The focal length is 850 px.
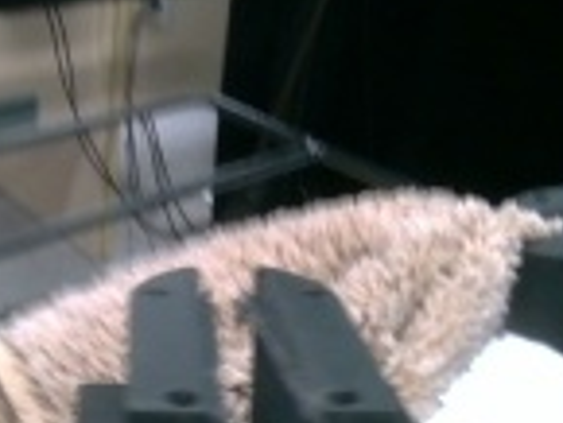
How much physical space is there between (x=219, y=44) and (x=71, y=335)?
1.75 m

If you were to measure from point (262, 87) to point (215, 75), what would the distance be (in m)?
0.32

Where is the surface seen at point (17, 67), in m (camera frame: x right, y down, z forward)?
(-0.491, -0.268, 1.540)

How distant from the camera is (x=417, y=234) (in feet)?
0.62

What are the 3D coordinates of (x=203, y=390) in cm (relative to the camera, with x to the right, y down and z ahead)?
(-0.7, 1.7, 8.0)

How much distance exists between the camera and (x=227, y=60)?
5.041ft

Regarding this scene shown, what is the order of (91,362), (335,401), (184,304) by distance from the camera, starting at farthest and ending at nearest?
(91,362) > (184,304) > (335,401)

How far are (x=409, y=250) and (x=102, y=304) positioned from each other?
0.236 feet

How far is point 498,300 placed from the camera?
0.18 m

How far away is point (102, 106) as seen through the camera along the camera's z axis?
169.2 centimetres

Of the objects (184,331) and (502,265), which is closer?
(184,331)

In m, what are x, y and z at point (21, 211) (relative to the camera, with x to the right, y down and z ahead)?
(-0.634, -0.003, 1.997)

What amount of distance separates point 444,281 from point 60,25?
1482 mm

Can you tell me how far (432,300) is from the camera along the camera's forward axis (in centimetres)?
17.9

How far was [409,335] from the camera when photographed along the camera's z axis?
17.6cm

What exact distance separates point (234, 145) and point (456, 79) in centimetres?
41.1

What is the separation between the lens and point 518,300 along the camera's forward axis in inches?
7.26

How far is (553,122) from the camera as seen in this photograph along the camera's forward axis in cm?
146.5

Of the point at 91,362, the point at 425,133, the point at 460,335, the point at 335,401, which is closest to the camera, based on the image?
the point at 335,401

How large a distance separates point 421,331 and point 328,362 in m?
0.10

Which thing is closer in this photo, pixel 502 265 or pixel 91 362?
pixel 91 362

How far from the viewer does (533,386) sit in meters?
0.63
